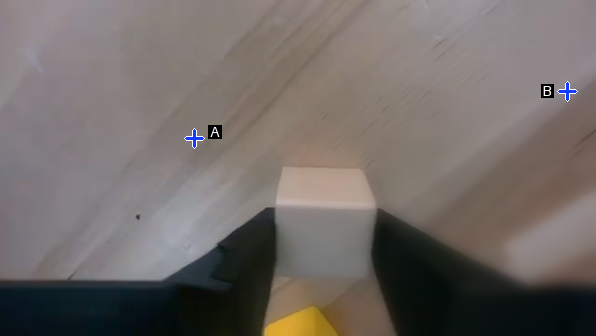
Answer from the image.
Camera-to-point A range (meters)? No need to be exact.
0.11 meters.
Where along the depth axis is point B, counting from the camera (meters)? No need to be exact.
0.10 meters.
